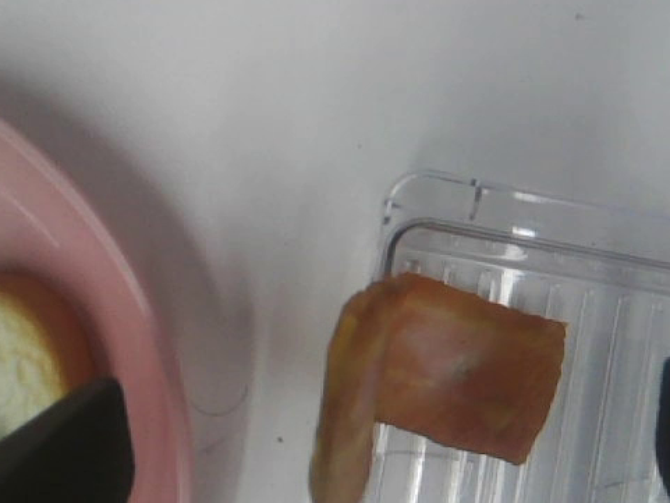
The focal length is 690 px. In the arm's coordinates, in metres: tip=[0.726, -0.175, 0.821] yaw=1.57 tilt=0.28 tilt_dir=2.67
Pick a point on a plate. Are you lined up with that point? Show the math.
Plate: pixel (11, 211)
Going straight down, the gripper lands at: (379, 400)
Gap right in the picture ≈ -0.084 m
Gap up in the picture ≈ 0.030 m
Picture right, in the arm's axes = (cos(yaw), sin(yaw)) = (cos(1.57), sin(1.57)) = (0.001, 1.000)
Picture up, in the arm's axes = (-sin(yaw), cos(yaw)) = (-1.000, 0.001)
Move = gap right × picture right + gap up × picture up = -0.084 × (0.001, 1.000) + 0.030 × (-1.000, 0.001) = (-0.030, -0.084) m
Target = tip + move = (0.726, -0.175) + (-0.030, -0.084) = (0.696, -0.259) m
Length of the move = √((-0.030)² + (-0.084)²) = 0.089 m
Lined up (within 0.02 m)? 0.089 ≥ 0.02, so no
